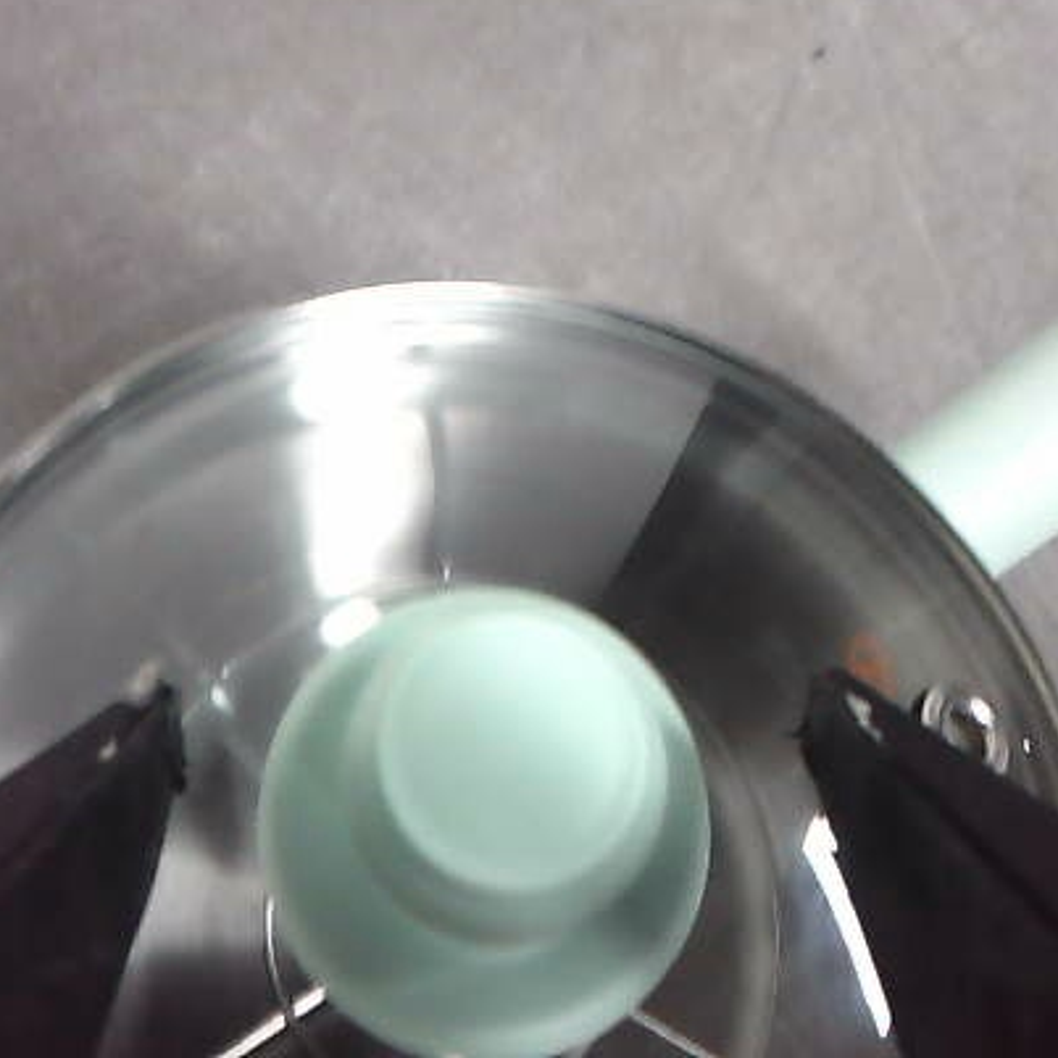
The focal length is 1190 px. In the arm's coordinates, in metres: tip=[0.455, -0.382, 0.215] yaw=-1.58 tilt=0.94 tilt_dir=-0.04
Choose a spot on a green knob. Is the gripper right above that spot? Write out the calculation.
Green knob: at (482, 806)
Going straight down, the gripper lands at: (505, 714)
Error right in the image ~ -0.002 m
Error up in the image ~ -0.012 m
Image right, in the arm's axes = (cos(yaw), sin(yaw)) = (cos(-1.58), sin(-1.58)) = (-0.009, -1.000)
Image up, in the arm's axes = (-sin(yaw), cos(yaw)) = (1.000, -0.009)
Move = error right * image right + error up * image up = -0.002 * (-0.009, -1.000) + (-0.012) * (1.000, -0.009) = (-0.012, 0.002) m
Goal = tip + move = (0.455, -0.382) + (-0.012, 0.002) = (0.443, -0.380) m
Length of the move = sqrt((-0.012)**2 + 0.002**2) = 0.012 m
Lined up (within 0.02 m)? 0.012 < 0.02, so yes
